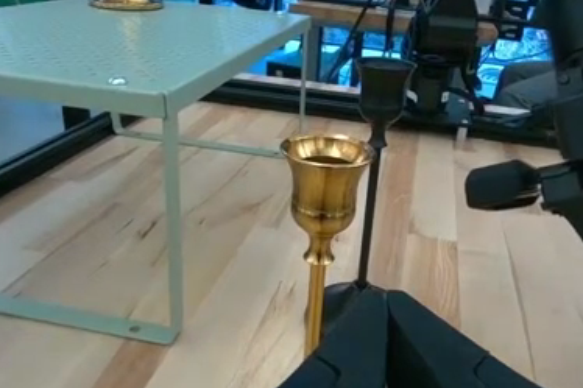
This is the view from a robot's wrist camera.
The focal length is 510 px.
Operator: To put the gold holder located at column 328, row 159 at the black stemmed holder located at column 387, row 74, which way in the frame must it move? Answer with up or down.
Robot: Up.
Operator: State whether the gold holder located at column 328, row 159 appears to the left or right of the gripper in the photo.
Robot: Left.
Operator: On which side of the black stemmed holder located at column 387, row 74 do the gripper's jaws appear in the photo, left or right?
Robot: Left.
Operator: Moving the gripper 3.6 cm ahead, are its fingertips left short of the gold holder located at column 328, row 159?
Robot: Yes.
